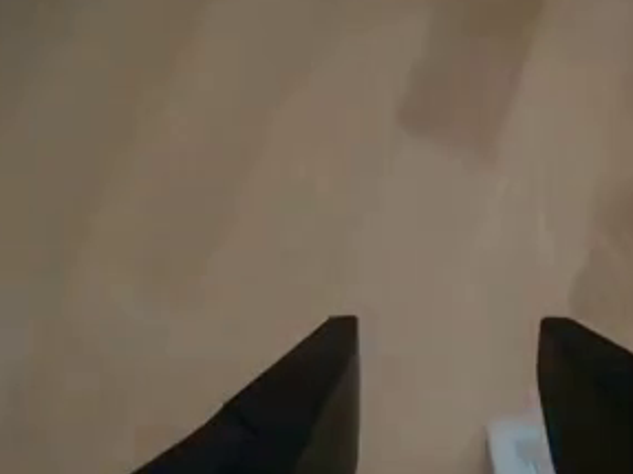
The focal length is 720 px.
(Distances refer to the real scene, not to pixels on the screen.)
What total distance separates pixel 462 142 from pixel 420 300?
6.7 cm

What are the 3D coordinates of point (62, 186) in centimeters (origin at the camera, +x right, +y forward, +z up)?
(-9.0, 26.6, 1.8)

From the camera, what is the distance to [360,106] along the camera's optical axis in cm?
28.1

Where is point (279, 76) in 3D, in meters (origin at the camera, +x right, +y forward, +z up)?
(-0.014, 0.283, 0.063)

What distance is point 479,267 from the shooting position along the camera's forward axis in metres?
0.263

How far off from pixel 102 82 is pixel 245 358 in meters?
0.119

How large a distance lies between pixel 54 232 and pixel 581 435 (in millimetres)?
215

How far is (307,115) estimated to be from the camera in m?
0.279

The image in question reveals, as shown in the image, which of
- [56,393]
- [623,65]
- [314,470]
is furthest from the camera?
[623,65]

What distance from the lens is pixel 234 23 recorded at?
29.0cm

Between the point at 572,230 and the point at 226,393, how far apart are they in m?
0.143

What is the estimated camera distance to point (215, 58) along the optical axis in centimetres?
28.4

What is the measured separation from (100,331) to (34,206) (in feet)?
0.171

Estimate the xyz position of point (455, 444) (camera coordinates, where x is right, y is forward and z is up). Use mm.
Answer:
(48, 243, -71)

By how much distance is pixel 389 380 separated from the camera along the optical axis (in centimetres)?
24.9

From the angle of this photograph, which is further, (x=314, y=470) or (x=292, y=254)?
(x=292, y=254)

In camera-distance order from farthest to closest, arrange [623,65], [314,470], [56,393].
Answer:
1. [623,65]
2. [56,393]
3. [314,470]

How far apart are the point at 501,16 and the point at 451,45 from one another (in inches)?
1.10

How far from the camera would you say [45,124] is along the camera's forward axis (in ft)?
0.894

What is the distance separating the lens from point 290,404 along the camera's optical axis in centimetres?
7.7

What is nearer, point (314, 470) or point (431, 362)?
point (314, 470)

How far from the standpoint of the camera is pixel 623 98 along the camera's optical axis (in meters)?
0.289

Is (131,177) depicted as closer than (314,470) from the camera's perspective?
No
